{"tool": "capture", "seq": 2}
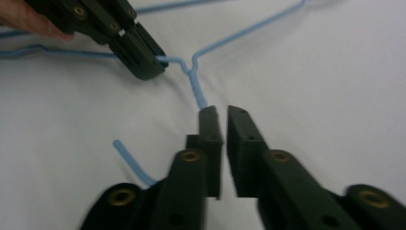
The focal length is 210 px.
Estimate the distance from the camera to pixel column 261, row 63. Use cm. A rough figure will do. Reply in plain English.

Pixel column 261, row 63 has a depth from the camera of 19cm.

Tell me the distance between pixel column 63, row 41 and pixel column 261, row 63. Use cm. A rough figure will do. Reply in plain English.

The Euclidean distance from pixel column 63, row 41 to pixel column 261, row 63 measures 19cm.

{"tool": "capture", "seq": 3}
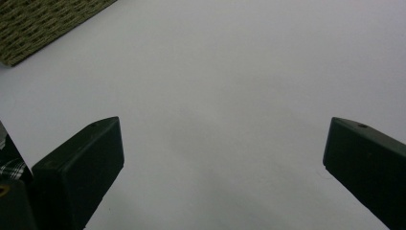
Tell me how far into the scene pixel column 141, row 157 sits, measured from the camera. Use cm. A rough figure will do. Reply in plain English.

Seen from the camera, pixel column 141, row 157 lies at a depth of 21cm.

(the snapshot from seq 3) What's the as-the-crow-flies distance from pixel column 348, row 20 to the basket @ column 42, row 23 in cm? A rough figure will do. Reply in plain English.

As the crow flies, pixel column 348, row 20 to the basket @ column 42, row 23 is 43cm.

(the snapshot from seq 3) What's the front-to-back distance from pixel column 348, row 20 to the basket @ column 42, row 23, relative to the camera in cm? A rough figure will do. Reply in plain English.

Along the viewing axis, the basket @ column 42, row 23 lies beyond pixel column 348, row 20 by 6cm.

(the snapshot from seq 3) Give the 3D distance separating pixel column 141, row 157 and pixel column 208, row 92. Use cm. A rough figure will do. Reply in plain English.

The Euclidean distance from pixel column 141, row 157 to pixel column 208, row 92 measures 10cm.

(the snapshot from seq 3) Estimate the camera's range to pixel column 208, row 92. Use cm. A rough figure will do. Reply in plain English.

The distance between the lens and pixel column 208, row 92 is 24cm.

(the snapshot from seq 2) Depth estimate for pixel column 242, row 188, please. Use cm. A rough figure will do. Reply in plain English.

The z-distance from the camera to pixel column 242, row 188 is 8cm.

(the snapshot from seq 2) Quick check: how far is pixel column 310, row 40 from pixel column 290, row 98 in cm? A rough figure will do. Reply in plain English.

Pixel column 310, row 40 and pixel column 290, row 98 are 7cm apart.

